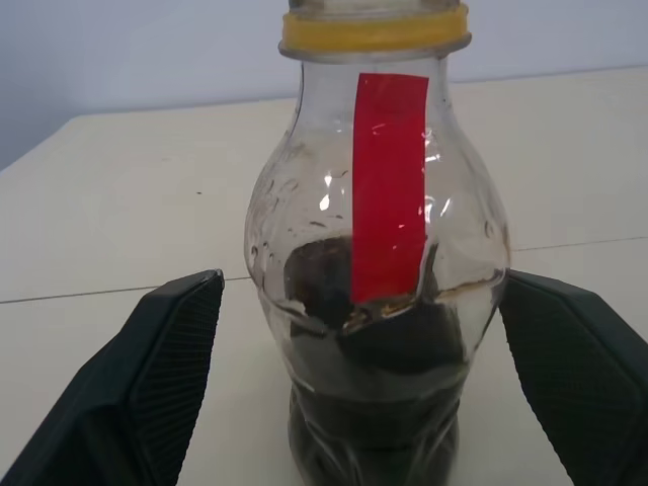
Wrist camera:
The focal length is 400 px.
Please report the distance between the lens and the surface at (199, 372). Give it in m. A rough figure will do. 0.08 metres
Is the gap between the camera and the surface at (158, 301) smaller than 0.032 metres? No
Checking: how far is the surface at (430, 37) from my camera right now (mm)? 66 millimetres
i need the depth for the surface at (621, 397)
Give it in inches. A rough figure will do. 2 inches
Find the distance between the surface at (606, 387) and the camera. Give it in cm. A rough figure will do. 6 centimetres
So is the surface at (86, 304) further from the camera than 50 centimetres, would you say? No
